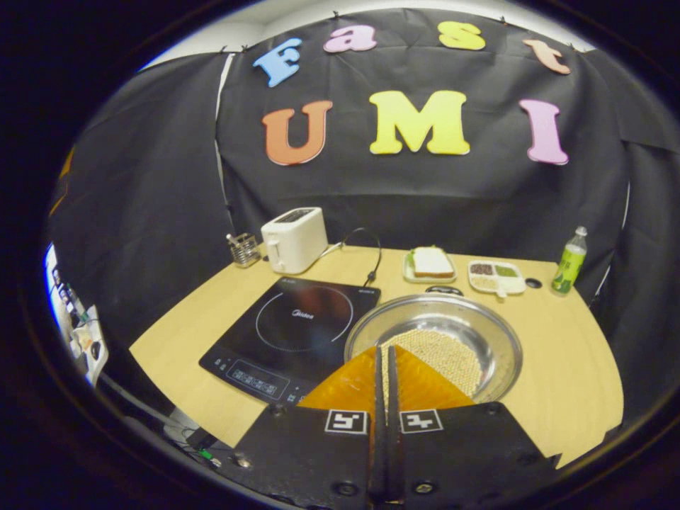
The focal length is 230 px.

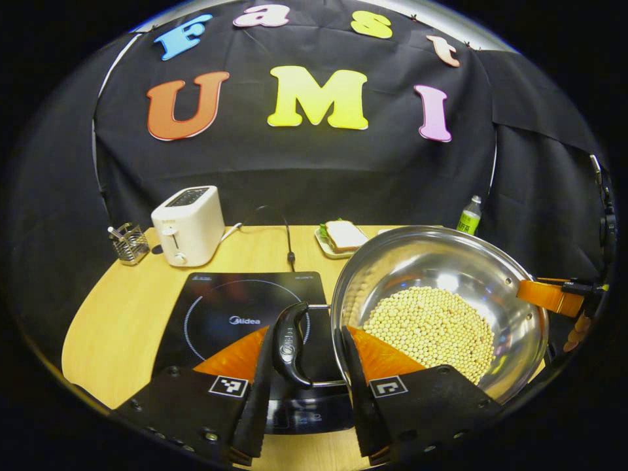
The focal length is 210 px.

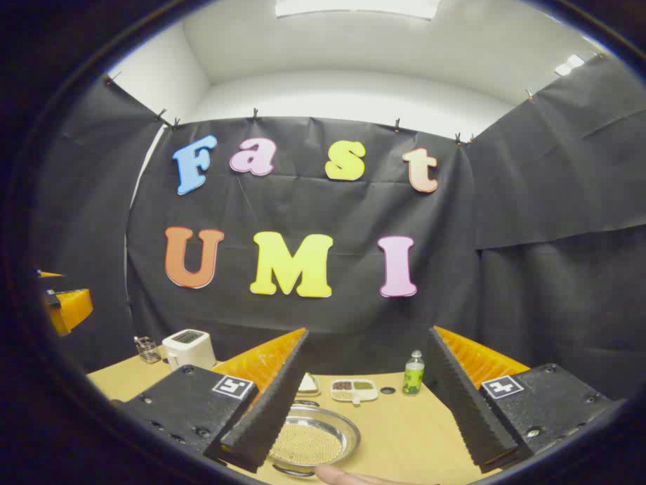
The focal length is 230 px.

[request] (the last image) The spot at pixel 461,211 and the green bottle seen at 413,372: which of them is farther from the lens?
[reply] The spot at pixel 461,211 lies farther out.
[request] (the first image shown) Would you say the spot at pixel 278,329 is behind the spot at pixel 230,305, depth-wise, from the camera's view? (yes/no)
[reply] No
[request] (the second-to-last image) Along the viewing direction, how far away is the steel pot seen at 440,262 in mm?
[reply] 253 mm from the camera.
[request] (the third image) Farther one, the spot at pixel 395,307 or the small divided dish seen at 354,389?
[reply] The spot at pixel 395,307 is the farther one.
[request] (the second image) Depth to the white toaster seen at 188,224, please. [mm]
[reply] About 381 mm.
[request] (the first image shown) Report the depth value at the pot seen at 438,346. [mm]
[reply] The pot seen at 438,346 sits about 357 mm away.
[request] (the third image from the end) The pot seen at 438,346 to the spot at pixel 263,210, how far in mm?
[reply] Somewhere around 903 mm.
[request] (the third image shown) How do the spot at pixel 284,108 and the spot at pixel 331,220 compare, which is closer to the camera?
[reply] The spot at pixel 331,220 is closer.
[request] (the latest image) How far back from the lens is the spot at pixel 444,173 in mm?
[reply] 1072 mm, roughly.
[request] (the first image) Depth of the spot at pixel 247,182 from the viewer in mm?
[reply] That's 902 mm.
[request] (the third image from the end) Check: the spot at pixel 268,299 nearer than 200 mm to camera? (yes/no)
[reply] No
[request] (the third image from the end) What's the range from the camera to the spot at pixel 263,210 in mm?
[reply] 965 mm, roughly.
